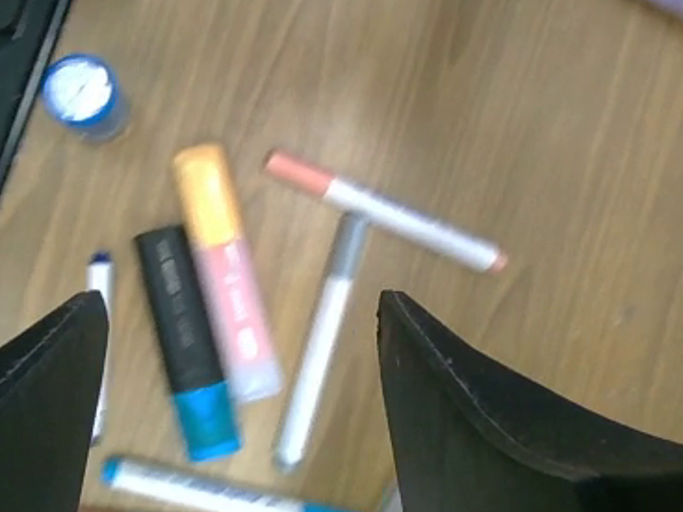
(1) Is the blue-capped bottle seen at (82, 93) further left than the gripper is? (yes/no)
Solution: yes
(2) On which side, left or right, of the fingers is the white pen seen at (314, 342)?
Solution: Confirmed: right.
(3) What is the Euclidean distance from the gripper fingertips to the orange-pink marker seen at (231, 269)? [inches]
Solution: Approximately 7.0 in.
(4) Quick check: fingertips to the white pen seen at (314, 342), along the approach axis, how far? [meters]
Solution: Estimated 0.091 m.
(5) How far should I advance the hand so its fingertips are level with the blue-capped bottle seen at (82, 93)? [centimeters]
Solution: About 13.1 cm, forward only.
